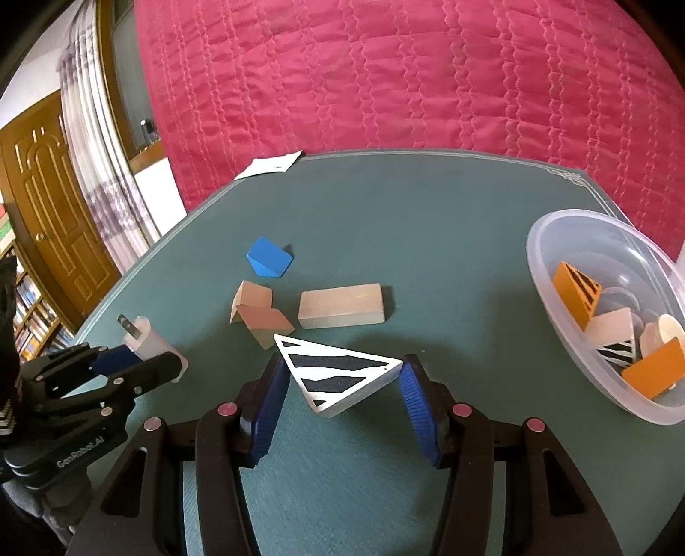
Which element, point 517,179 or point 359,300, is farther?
point 517,179

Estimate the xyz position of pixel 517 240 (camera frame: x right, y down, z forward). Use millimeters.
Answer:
(172, -49, 217)

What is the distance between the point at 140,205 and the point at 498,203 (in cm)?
209.8

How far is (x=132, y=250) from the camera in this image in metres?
1.615

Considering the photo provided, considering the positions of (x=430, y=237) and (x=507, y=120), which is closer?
(x=430, y=237)

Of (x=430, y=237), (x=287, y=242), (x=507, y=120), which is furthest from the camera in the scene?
(x=507, y=120)

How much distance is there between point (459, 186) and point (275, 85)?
0.477 metres

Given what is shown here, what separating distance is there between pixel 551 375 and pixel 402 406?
0.328ft

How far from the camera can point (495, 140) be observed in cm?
39.7

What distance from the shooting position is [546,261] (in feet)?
0.541

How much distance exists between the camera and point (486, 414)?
119 millimetres

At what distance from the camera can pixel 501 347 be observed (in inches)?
5.77

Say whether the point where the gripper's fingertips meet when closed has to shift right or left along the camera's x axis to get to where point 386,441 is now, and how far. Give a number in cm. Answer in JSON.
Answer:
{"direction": "right", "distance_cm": 2.2}

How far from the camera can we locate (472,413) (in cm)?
7.1

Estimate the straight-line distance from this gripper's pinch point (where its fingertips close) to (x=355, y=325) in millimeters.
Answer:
56

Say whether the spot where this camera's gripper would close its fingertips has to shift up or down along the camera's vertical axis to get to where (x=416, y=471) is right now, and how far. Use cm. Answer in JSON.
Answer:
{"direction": "down", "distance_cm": 5.5}

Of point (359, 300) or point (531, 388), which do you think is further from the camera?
point (359, 300)

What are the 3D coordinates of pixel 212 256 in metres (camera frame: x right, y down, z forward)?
(-0.164, -0.041, 0.299)

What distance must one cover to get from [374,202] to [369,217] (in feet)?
0.125

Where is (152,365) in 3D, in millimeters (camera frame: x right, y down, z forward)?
(-115, 46, 124)

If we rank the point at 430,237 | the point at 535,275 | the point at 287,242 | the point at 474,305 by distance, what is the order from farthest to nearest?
the point at 287,242 → the point at 430,237 → the point at 474,305 → the point at 535,275

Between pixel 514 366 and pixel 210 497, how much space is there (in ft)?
0.545

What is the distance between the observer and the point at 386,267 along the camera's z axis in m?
0.223

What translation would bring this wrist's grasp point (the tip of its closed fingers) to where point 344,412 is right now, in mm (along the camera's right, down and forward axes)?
(0, 33, 10)

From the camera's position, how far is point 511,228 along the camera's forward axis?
0.233 metres

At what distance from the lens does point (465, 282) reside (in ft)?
0.634

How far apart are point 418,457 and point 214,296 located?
0.734ft
